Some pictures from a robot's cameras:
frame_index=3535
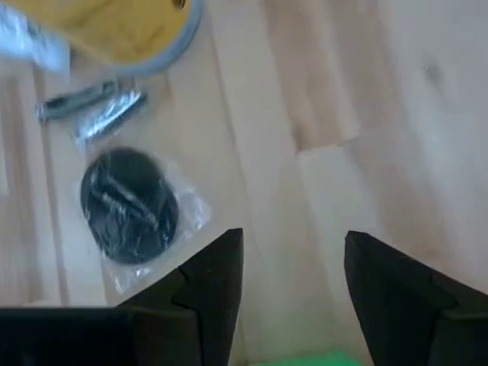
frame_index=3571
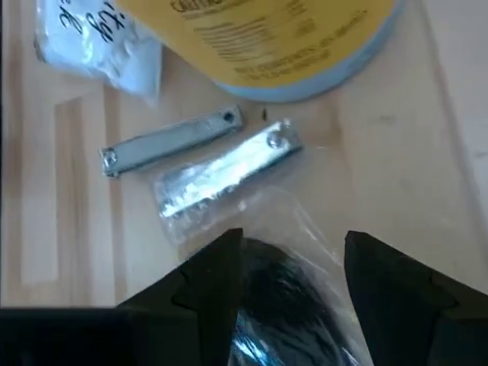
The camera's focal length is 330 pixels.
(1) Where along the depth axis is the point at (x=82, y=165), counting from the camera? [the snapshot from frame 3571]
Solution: It's about 0.204m away.
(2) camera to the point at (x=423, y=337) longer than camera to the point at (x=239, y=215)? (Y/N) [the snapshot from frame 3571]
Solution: N
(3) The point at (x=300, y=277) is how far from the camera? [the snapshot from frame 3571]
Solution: Somewhere near 0.136m.
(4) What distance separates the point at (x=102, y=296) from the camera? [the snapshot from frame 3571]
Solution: Its depth is about 0.185m.
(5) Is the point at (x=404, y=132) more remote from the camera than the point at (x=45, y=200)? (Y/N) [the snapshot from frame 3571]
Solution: N
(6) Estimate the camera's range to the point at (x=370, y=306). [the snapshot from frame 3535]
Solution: About 0.083m from the camera.
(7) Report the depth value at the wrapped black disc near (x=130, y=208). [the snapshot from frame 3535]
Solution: I'd say 0.258m.
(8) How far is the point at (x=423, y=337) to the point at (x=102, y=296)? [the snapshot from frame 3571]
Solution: They're about 0.170m apart.
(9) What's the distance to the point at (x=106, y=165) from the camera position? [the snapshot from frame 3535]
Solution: It's 0.266m away.
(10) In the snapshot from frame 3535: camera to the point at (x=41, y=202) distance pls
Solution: About 0.300m from the camera.
